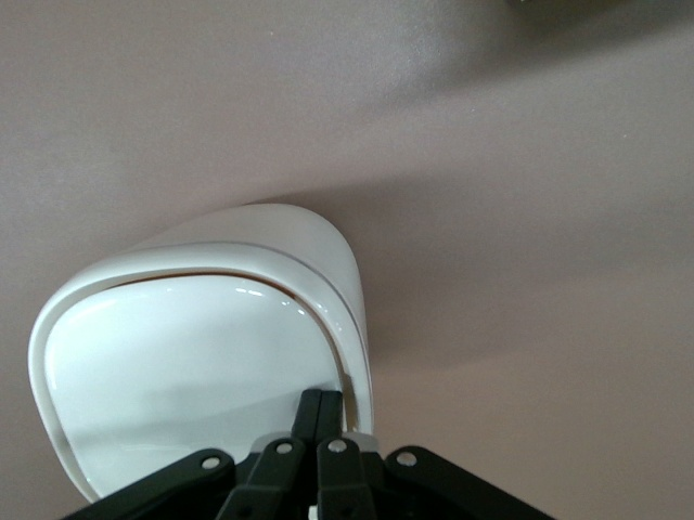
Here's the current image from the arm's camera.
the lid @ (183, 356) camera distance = 15.2 centimetres
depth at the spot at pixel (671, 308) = 28.8 centimetres
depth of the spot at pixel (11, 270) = 29.4 centimetres
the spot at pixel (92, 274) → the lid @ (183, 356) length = 4.4 centimetres
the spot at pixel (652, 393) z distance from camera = 30.9 centimetres
